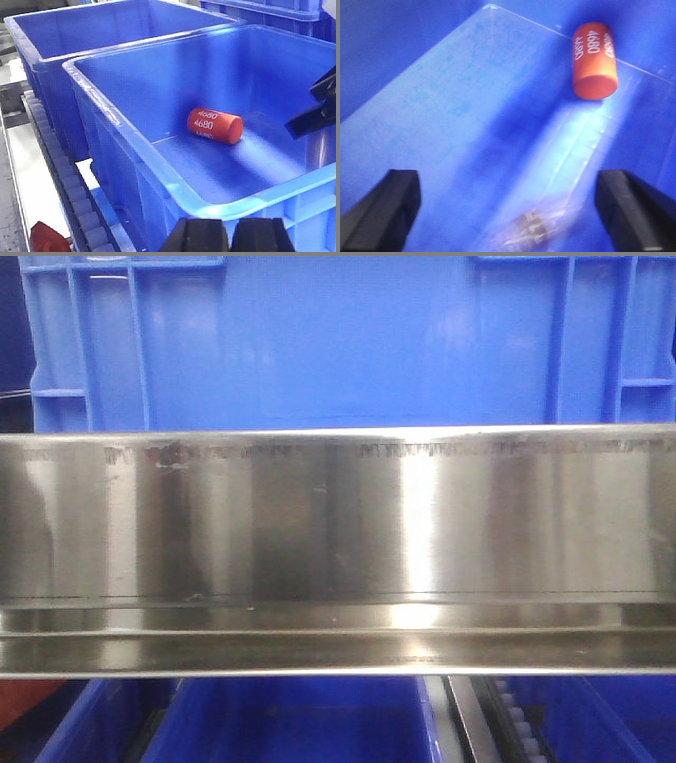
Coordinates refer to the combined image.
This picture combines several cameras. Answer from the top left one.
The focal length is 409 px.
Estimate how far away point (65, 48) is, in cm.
94.7
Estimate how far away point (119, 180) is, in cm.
44.3
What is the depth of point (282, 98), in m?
0.666
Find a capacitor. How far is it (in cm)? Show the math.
Position in the image: (215, 125)
Edges: (188, 117), (242, 132)
Size in the image = √((242 - 188)² + (132 - 117)²) = 56 px
True size ≈ 9.4 cm
Distance = focal length × true size / size in the image = 409 × 9.4 / 56 = 68.7 cm
